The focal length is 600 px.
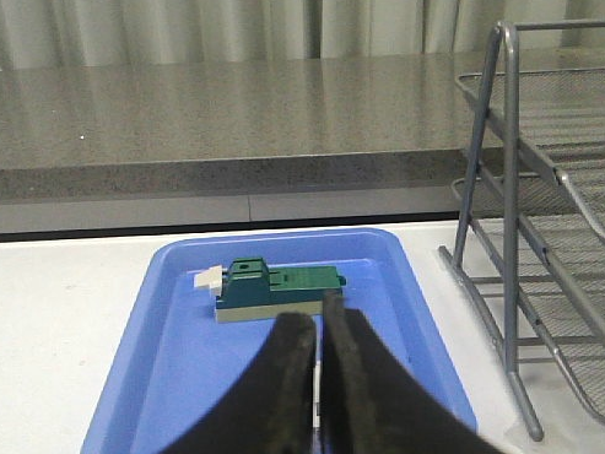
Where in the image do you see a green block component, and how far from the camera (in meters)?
(274, 291), 0.554 meters

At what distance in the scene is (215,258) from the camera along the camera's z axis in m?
0.65

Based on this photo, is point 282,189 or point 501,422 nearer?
point 501,422

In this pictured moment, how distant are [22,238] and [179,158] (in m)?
0.22

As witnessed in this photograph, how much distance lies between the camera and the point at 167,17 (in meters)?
1.14

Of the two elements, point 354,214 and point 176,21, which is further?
point 176,21

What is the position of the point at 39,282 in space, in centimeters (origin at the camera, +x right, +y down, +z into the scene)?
(-28.0, 5.9, 65.5)

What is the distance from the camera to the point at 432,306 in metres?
0.58

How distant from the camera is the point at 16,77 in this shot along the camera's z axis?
1.15 meters

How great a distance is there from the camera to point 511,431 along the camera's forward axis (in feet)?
1.42

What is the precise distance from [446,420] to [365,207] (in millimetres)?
671

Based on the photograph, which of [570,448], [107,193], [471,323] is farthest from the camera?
[107,193]

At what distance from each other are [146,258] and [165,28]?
24.34 inches

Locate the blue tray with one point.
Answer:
(134, 436)

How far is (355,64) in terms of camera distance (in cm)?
114.4

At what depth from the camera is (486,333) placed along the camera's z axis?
539mm

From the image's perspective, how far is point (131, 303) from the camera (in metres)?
0.61

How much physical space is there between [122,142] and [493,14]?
815mm

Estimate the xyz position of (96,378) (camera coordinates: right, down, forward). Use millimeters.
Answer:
(-171, 126, 511)
